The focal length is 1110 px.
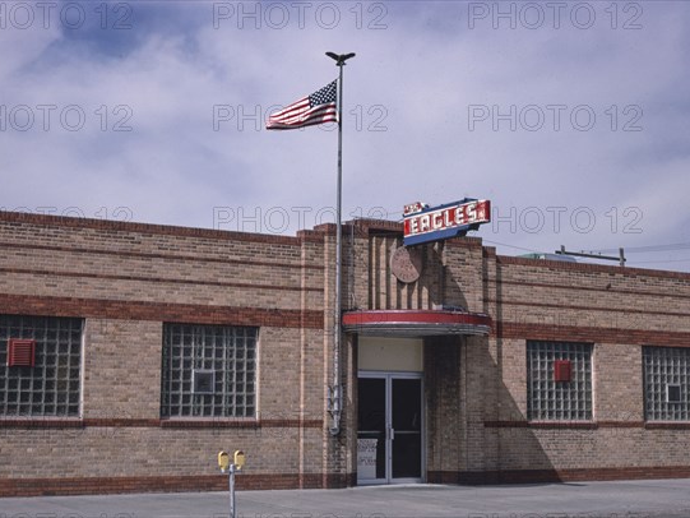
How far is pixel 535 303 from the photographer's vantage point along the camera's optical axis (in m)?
28.0

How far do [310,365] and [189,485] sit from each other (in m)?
3.73

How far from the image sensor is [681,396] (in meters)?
30.7

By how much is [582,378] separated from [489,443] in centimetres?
365

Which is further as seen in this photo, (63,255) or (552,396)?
(552,396)

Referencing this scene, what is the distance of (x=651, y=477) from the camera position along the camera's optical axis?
97.6 feet

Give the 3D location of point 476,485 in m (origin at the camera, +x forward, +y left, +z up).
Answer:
(26.27, -3.11, -5.37)

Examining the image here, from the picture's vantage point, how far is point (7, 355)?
21.5 meters

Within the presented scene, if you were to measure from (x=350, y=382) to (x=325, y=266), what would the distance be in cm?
268

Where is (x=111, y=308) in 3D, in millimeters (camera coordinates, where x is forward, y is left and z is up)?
(22486, 4746, -999)

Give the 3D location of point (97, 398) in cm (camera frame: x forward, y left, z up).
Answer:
(2217, 496, -280)

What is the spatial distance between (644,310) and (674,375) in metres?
2.18

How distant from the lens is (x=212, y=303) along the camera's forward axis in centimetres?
2364

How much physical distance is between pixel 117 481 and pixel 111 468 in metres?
0.32

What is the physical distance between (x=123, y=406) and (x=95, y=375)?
33.7 inches

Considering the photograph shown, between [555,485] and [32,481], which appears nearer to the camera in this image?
[32,481]

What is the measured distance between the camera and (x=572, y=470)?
92.7 feet

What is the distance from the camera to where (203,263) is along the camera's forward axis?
23.6 meters

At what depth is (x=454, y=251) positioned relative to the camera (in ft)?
87.2

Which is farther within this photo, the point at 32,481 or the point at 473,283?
the point at 473,283

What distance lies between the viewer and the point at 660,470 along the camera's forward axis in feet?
98.2
